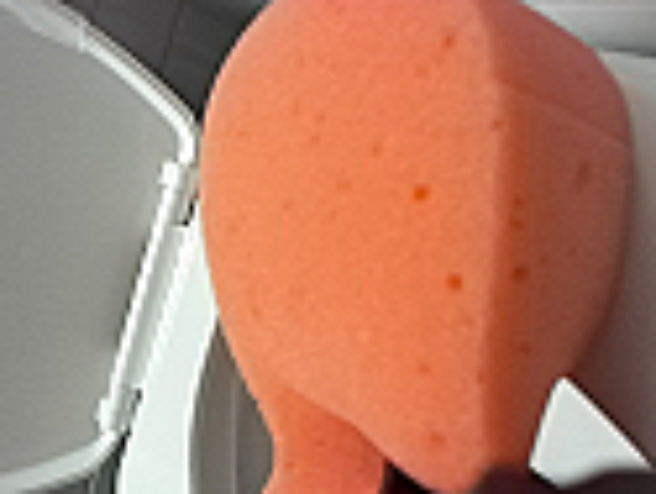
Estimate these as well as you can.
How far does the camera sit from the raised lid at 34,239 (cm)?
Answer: about 32.9 centimeters
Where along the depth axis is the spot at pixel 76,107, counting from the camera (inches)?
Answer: about 12.6 inches
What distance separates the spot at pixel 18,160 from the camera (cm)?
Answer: about 31.7 centimeters
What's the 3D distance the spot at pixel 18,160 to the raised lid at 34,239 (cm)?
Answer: about 5.4 centimeters
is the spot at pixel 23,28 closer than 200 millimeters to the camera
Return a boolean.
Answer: false
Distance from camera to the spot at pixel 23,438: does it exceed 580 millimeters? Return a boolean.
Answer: false
